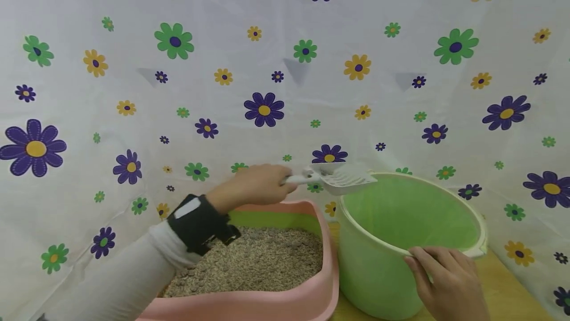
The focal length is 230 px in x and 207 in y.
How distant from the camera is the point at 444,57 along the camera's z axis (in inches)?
18.96

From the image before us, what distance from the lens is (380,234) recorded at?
0.61 m

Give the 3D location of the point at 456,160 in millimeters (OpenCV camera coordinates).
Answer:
(441, 0, 620)

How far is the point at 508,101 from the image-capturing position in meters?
0.52

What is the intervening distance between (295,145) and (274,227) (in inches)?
11.83

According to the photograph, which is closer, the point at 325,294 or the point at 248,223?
the point at 325,294

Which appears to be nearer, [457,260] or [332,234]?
[457,260]

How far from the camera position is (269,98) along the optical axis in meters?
0.53

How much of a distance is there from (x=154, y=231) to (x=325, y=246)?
0.35 m

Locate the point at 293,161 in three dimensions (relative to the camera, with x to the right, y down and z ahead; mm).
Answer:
(-2, 5, 654)

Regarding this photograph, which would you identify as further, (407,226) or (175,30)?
(407,226)

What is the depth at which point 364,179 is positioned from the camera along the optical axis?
1.506 ft

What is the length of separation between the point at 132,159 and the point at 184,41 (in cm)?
35.1

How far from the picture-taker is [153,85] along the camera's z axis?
0.53m

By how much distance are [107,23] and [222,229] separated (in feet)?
1.72

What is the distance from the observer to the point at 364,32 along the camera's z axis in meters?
0.46

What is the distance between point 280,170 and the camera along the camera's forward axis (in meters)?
0.36

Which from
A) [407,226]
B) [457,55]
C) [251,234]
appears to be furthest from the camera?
[251,234]

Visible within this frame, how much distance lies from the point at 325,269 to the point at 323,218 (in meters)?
0.14

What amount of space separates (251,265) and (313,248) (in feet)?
0.57

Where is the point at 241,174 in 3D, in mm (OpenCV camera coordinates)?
(-78, 22, 331)

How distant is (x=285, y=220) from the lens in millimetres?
718

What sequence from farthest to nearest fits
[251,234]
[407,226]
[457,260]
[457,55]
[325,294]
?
[251,234], [407,226], [457,55], [325,294], [457,260]
